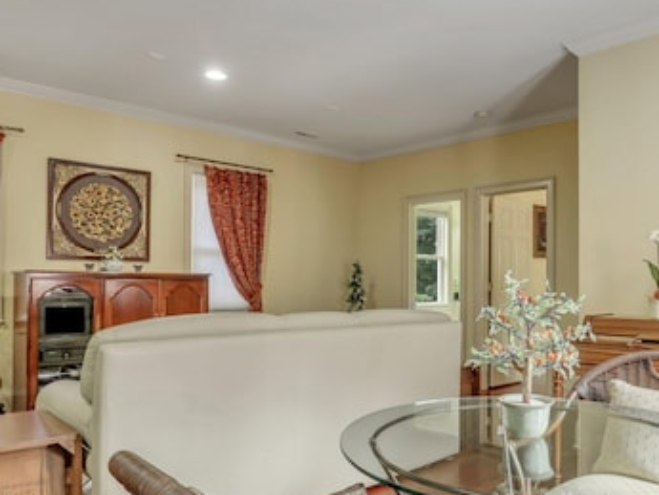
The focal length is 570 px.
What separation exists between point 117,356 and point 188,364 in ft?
0.91

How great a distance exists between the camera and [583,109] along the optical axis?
3.69 metres

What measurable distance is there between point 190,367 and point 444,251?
5.22 metres

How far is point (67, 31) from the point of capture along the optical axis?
13.3ft

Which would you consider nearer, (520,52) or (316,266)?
(520,52)

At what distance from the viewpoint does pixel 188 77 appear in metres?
4.82

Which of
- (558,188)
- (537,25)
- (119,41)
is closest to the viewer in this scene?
(537,25)

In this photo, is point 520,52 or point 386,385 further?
point 520,52

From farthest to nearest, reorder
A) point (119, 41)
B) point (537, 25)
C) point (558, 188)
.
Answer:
1. point (558, 188)
2. point (119, 41)
3. point (537, 25)

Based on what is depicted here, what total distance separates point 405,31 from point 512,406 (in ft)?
9.28

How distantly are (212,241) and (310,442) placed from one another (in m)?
3.76

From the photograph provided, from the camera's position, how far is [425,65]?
430 centimetres

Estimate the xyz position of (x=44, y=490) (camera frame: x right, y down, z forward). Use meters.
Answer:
(-1.04, 0.91, 2.26)

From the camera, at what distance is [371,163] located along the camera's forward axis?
7294mm

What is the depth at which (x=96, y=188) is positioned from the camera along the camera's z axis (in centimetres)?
551

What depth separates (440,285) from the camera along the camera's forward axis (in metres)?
7.07

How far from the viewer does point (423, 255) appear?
6.87 m

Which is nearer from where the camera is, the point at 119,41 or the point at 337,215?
the point at 119,41

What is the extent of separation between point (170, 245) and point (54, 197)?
41.9 inches

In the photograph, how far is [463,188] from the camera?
6146mm

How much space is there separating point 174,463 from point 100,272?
3027mm

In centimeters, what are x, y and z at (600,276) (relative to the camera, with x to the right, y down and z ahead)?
(178, 19, 350)

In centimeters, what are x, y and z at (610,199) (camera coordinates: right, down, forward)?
(183, -31, 350)
